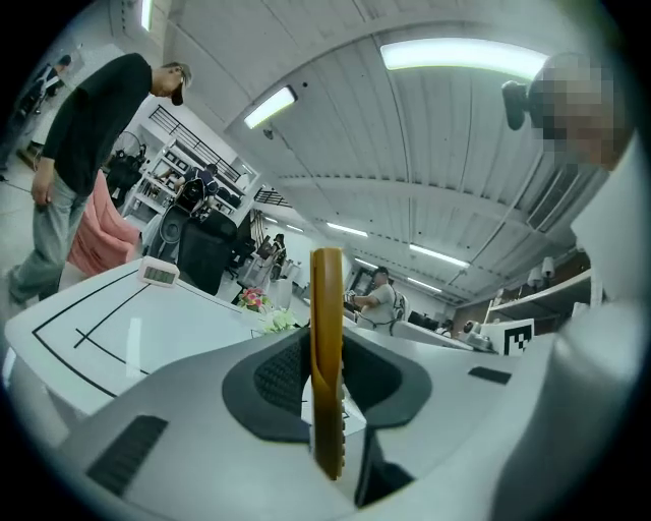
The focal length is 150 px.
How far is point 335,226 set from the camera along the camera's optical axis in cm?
402.8

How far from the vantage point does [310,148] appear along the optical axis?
234.5cm

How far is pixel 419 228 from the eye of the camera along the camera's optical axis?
284.7 centimetres

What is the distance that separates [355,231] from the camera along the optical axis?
3.68 m

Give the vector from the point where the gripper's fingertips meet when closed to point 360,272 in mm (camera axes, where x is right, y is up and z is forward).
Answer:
(1358, -530, 5333)

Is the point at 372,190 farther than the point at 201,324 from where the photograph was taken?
Yes

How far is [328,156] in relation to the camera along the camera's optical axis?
7.765 ft

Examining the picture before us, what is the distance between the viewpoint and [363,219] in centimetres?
375.8

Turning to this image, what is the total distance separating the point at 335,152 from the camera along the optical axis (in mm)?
2200

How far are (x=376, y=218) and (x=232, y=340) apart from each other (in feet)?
11.72

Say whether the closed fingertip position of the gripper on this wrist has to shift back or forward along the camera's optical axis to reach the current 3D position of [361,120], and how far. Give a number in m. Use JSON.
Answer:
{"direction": "forward", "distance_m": 1.360}

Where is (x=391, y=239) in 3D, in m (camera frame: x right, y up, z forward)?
(1.847, 0.448, 3.938)

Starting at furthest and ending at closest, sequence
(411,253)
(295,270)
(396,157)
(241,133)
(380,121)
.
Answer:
(295,270) > (411,253) > (241,133) > (396,157) > (380,121)

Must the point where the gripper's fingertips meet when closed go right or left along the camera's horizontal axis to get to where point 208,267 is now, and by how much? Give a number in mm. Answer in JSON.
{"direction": "left", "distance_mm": 892}

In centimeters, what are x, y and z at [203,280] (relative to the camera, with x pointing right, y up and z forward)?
(-91.8, -18.8, 100.5)

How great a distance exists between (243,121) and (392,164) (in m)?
2.81

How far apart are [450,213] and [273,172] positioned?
411.0 centimetres

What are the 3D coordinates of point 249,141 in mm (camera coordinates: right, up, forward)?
(-1640, 2567, 2782)

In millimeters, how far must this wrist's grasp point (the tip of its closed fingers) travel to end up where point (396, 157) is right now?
2338

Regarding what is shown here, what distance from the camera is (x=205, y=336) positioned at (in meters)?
0.35

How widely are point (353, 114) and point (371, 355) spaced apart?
224.6 centimetres

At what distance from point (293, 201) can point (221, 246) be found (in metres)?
3.72

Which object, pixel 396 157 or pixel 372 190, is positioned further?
pixel 372 190

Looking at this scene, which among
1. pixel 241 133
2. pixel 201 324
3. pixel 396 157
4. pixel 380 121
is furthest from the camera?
pixel 241 133

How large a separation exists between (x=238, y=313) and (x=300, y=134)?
2.73 meters

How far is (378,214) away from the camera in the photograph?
3.22 m
